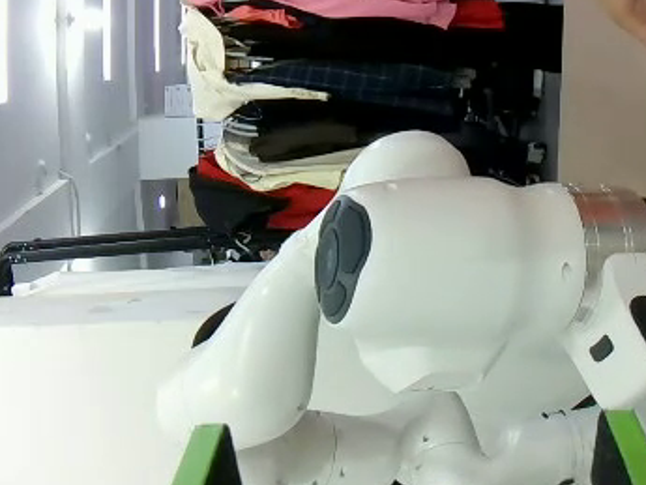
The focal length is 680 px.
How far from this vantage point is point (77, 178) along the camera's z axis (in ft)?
13.950

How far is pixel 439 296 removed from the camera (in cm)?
32.5

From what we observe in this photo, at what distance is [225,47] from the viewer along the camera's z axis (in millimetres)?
1859

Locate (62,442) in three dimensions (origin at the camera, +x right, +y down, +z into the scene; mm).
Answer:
(-839, 629, 1998)

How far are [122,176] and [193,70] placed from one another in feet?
12.438

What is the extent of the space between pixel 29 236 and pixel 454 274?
344.4cm

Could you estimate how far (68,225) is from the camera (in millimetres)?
4042

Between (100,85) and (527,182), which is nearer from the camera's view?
(527,182)

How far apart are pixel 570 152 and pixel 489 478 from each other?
474mm

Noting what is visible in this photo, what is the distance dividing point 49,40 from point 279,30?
234.1 cm

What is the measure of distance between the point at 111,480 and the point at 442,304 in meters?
2.020

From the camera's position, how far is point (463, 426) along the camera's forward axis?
0.939m

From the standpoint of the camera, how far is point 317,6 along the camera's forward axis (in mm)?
1766

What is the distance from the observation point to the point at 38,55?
344.3 cm

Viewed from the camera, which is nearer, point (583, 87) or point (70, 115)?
point (583, 87)

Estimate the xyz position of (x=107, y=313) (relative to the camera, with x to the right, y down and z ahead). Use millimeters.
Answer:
(-656, 214, 1988)

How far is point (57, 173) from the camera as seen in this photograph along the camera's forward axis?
386.2 cm

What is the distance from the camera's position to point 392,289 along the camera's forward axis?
12.69 inches

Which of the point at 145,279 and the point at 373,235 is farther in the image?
the point at 145,279

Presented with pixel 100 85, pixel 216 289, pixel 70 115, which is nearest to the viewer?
pixel 216 289

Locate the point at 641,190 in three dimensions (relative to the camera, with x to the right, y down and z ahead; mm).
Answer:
(376, -62, 742)

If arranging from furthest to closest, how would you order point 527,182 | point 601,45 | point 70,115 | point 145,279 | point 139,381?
point 70,115
point 527,182
point 145,279
point 139,381
point 601,45

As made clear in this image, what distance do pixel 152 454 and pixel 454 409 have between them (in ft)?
4.464
